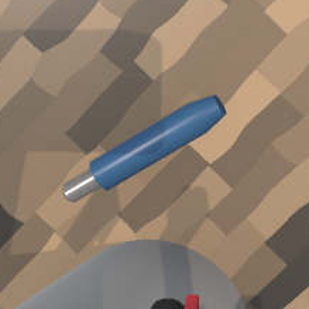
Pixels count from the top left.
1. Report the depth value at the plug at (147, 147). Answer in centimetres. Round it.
Around 20 centimetres.
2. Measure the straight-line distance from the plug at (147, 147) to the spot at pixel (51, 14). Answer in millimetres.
Around 44 millimetres.
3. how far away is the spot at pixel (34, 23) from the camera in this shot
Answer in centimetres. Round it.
Around 21 centimetres.
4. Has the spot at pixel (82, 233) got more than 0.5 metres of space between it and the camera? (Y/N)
N.
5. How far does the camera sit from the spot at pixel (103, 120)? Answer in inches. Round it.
Around 8 inches.
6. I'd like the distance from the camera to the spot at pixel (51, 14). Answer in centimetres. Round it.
Around 20 centimetres.
